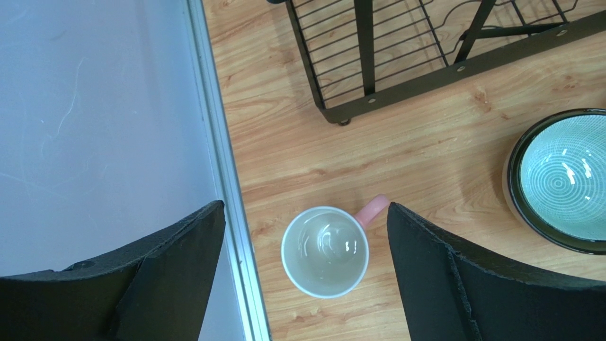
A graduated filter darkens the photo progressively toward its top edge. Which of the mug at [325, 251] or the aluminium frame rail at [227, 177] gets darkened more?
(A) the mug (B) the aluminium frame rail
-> (B)
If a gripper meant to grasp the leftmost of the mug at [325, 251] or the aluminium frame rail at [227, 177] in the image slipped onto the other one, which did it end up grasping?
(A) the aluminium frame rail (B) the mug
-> (B)
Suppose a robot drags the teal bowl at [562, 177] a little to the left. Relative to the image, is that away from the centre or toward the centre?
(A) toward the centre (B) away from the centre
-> (A)
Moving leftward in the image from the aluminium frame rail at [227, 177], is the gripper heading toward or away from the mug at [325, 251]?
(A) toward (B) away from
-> (B)
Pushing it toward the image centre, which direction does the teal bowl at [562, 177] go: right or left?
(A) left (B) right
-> (A)
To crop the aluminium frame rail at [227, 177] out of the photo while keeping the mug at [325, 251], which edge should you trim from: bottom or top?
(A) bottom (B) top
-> (B)
